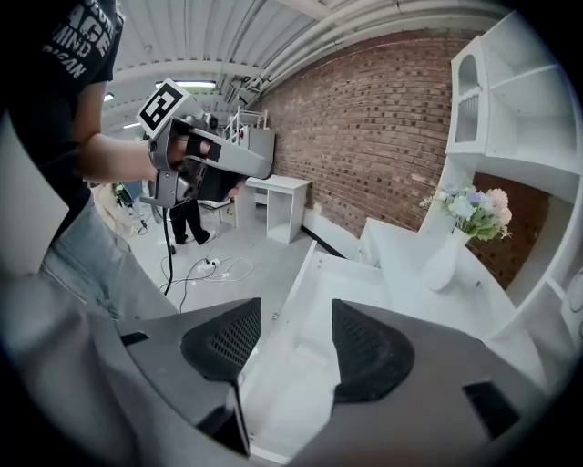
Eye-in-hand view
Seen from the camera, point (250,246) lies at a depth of 161 cm.
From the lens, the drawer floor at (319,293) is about 45 cm away.
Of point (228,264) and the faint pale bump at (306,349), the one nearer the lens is the faint pale bump at (306,349).
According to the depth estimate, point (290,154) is 210 cm from the camera.
